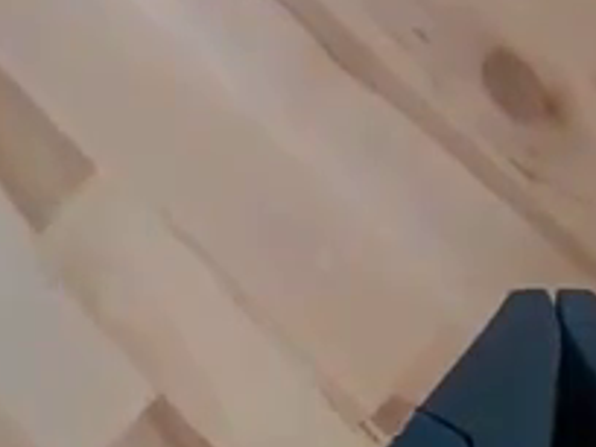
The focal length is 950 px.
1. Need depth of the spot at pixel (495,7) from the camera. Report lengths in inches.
Approx. 12.0 in
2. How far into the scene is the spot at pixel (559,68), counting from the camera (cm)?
Approx. 29.7 cm
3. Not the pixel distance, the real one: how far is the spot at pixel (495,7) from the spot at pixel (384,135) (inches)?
Approx. 2.2 in
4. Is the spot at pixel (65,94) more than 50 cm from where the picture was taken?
No
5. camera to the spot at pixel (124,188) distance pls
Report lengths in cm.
Approx. 34.1 cm
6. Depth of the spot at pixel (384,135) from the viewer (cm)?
Approx. 31.4 cm
